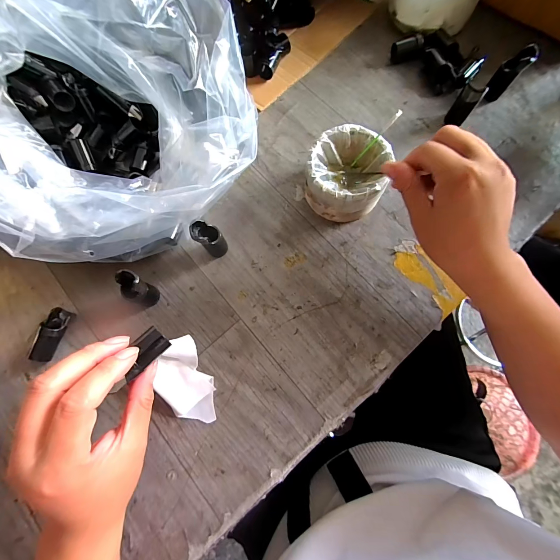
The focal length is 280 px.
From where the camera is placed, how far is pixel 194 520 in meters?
0.247

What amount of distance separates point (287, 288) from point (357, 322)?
0.261 ft

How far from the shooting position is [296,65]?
36.6 centimetres

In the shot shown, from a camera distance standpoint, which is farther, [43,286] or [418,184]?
[43,286]

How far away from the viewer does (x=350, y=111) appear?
350 mm

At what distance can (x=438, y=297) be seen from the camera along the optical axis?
0.290 m

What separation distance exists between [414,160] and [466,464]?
1.241 ft

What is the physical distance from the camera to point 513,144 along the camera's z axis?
32.6 centimetres

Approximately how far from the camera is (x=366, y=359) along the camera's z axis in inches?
10.92

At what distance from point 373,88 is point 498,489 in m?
0.521

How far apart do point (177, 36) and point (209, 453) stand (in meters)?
0.365

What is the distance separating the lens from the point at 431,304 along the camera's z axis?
288 millimetres

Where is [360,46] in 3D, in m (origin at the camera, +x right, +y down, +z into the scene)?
(0.107, -0.310, 0.372)

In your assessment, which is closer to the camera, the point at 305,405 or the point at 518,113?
the point at 305,405

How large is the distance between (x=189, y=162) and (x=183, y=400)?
224 mm

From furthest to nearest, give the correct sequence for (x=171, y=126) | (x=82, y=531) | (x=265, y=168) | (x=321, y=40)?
(x=321, y=40), (x=265, y=168), (x=171, y=126), (x=82, y=531)

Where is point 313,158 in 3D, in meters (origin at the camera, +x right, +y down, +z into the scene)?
(0.033, -0.122, 0.284)

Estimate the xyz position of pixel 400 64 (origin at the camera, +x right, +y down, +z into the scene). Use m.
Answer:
(0.157, -0.282, 0.366)

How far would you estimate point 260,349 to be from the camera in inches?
11.12

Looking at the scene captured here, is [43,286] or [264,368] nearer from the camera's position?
[264,368]

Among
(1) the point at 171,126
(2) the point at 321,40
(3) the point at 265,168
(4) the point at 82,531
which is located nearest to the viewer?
(4) the point at 82,531

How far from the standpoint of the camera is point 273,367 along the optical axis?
27.8 centimetres
